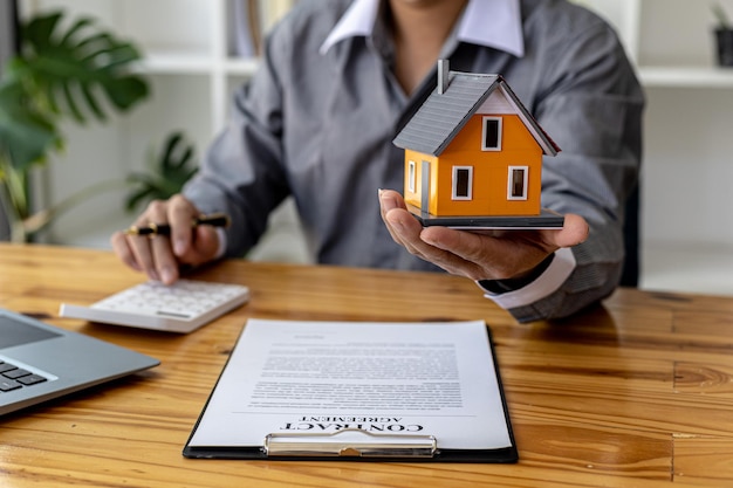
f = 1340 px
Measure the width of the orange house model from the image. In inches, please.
About 4.5 in across.

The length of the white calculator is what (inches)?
close to 6.8 in

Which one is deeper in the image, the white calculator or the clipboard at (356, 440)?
It would be the white calculator.

